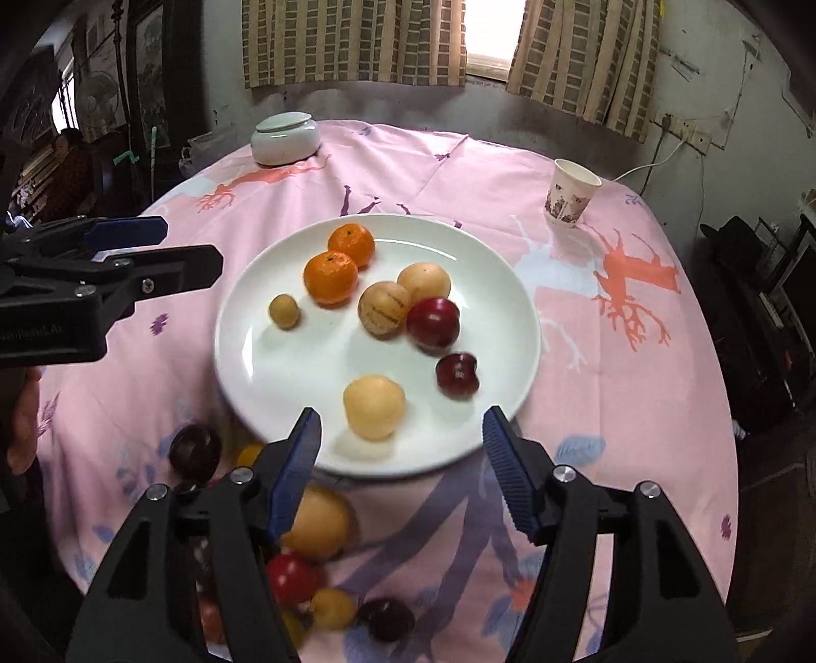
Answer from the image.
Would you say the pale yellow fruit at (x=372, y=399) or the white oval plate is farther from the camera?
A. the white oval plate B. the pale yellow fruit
A
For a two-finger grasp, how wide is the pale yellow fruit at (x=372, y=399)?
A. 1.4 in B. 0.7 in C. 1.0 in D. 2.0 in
A
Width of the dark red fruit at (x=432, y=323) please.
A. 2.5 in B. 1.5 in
B
